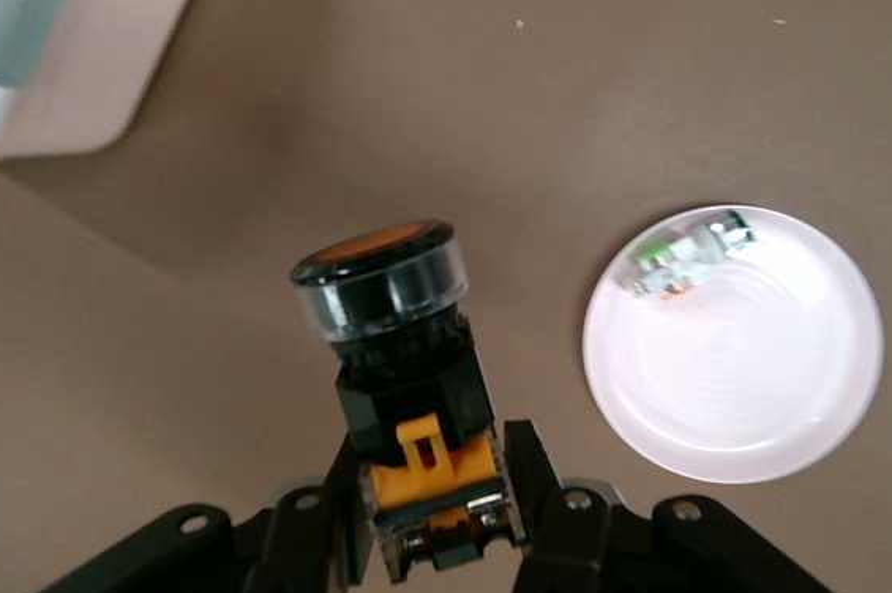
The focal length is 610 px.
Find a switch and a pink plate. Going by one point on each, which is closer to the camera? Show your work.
Switch: pixel (393, 319), depth ≈ 11.6 cm
Pink plate: pixel (766, 384), depth ≈ 40.8 cm
Compare the depths: 11.6 < 40.8
Closer: switch
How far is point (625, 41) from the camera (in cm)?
40.4
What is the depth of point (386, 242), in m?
0.124
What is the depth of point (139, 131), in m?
0.452
